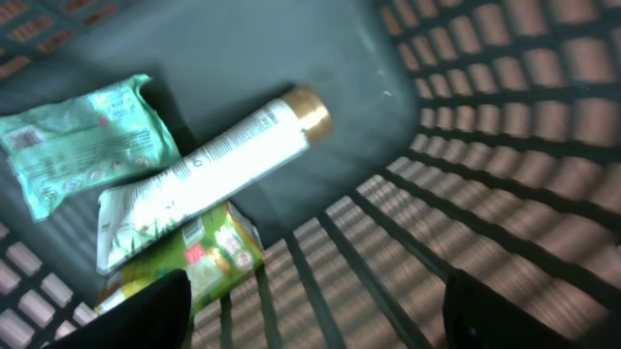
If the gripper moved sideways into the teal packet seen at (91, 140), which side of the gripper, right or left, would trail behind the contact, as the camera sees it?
right
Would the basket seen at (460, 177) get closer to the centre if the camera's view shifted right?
yes
